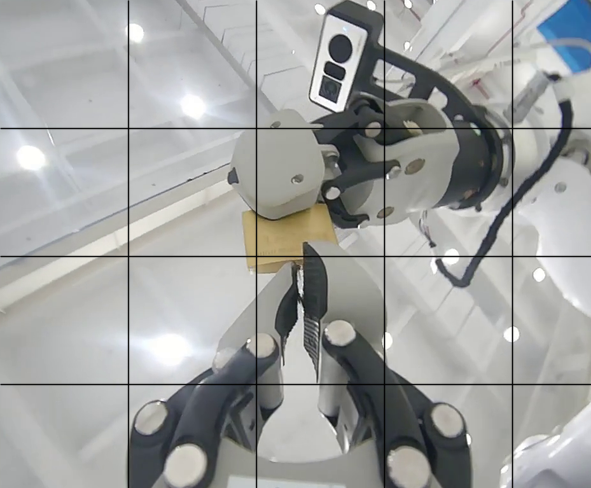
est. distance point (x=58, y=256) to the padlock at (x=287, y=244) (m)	3.37
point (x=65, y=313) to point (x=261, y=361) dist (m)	3.67
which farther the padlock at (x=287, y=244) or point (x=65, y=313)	point (x=65, y=313)
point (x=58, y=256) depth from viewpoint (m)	2.69
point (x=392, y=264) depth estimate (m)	4.02
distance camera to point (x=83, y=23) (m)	3.40
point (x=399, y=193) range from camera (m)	0.19
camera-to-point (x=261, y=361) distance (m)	0.08
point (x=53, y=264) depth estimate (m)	2.71
